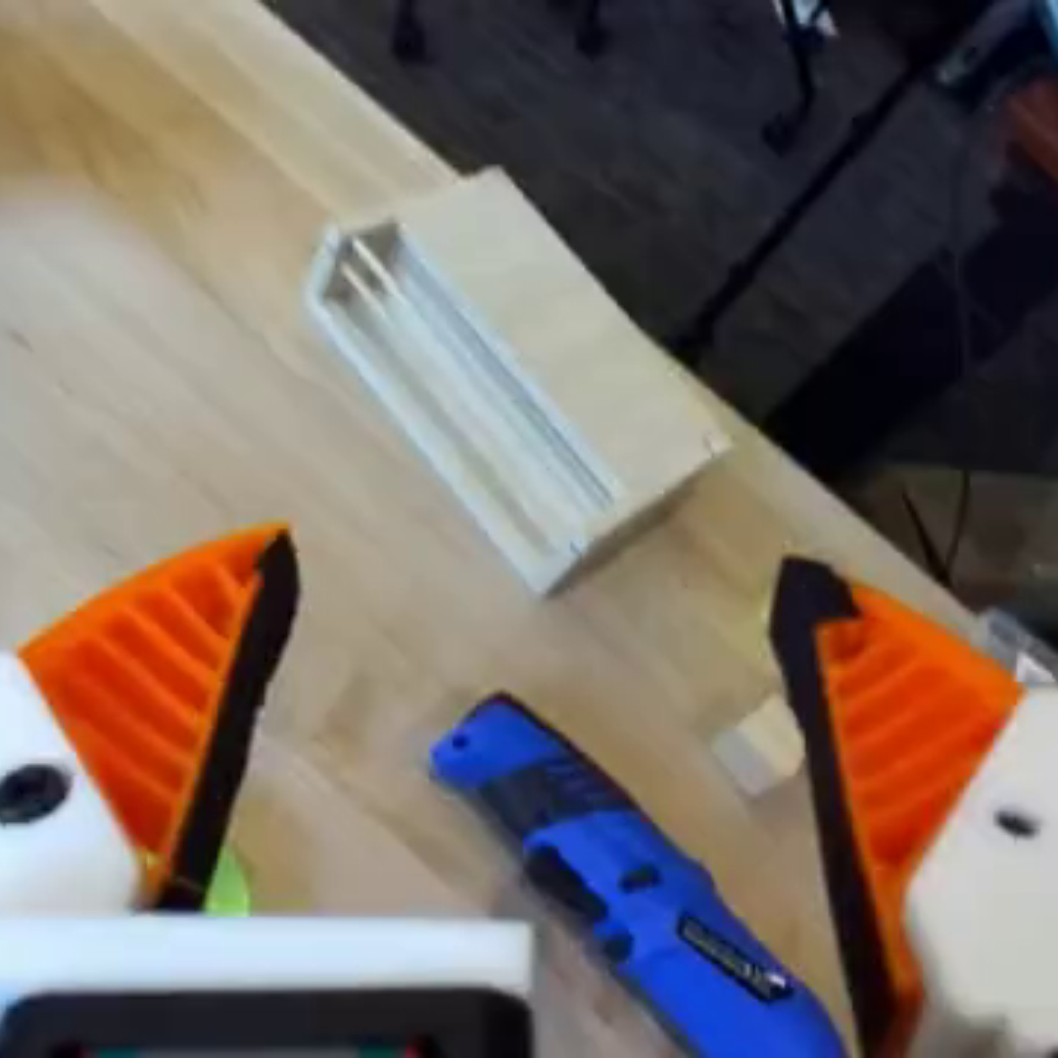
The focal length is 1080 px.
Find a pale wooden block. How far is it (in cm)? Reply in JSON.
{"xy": [501, 371], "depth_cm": 49.5}
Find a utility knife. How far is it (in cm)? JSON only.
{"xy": [633, 880], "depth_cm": 39.8}
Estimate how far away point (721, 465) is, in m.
0.579
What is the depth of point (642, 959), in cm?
39.1
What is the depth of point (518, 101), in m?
2.144
